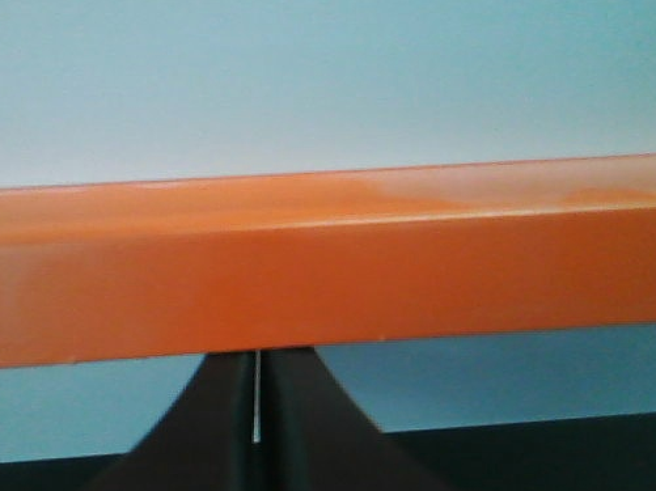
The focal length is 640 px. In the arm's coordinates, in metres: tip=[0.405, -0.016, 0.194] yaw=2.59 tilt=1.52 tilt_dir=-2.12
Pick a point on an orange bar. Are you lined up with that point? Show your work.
Orange bar: pixel (273, 263)
Spot straight below the gripper: (258, 355)
Offset right in the picture ≈ 0.003 m
Offset up in the picture ≈ -0.010 m, after correcting for the viewing angle (in raw pixels, the point is above the landing spot)
Picture right, in the arm's axes = (cos(yaw), sin(yaw)) = (cos(2.59), sin(2.59)) = (-0.852, 0.524)
Picture up, in the arm's axes = (-sin(yaw), cos(yaw)) = (-0.524, -0.852)
Move = offset right × picture right + offset up × picture up = 0.003 × (-0.852, 0.524) + (-0.010) × (-0.524, -0.852) = (0.003, 0.010) m
New position = tip + move = (0.405, -0.016) + (0.003, 0.010) = (0.408, -0.006) m
Distance to move = √(0.003² + 0.010²) = 0.010 m
Lined up (within 0.02 m)? 0.010 < 0.02, so yes
